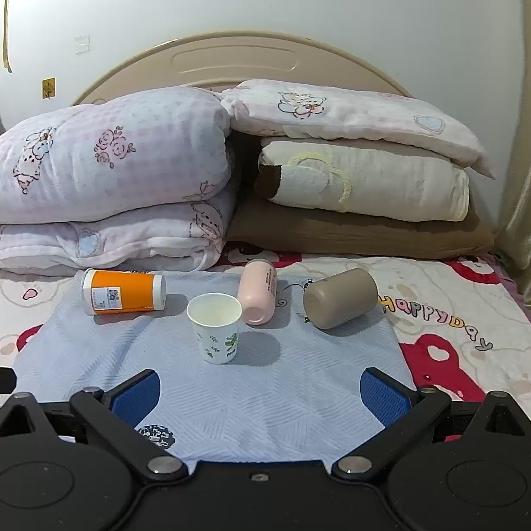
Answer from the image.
Operator: Which way would a fan aimed from the orange paper cup at (108, 290) at the white paper cup at (213, 314) push the air, right or left as seen by the camera?
Robot: Right.
Operator: If someone meant to list the white paper cup at (213, 314) and the orange paper cup at (108, 290) from right to left but mistakenly went left to right, which would they name first, the orange paper cup at (108, 290) or the white paper cup at (213, 314)?
Robot: The orange paper cup.
